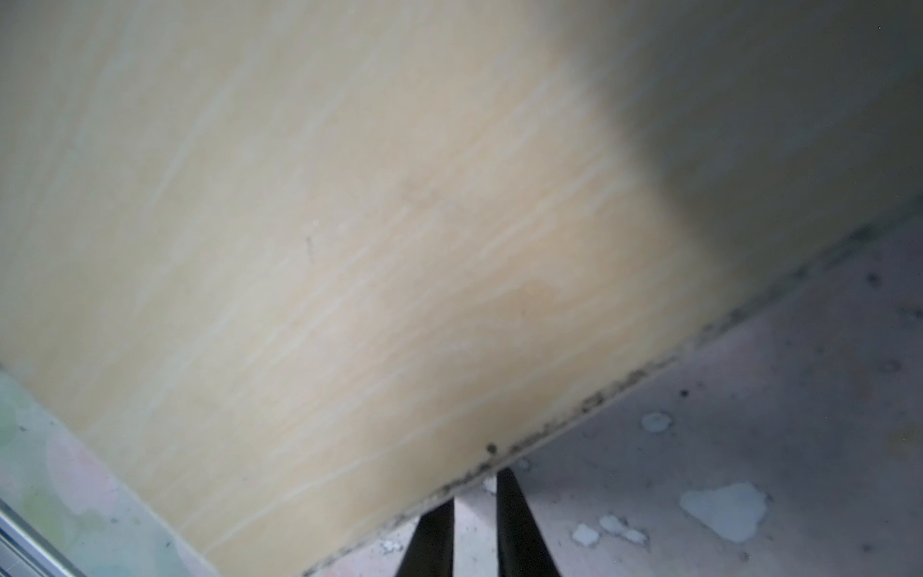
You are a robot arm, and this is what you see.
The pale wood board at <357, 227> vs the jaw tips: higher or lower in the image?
higher
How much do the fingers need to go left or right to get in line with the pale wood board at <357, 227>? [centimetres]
left by 2.1 cm
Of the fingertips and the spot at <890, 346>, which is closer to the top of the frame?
the spot at <890, 346>
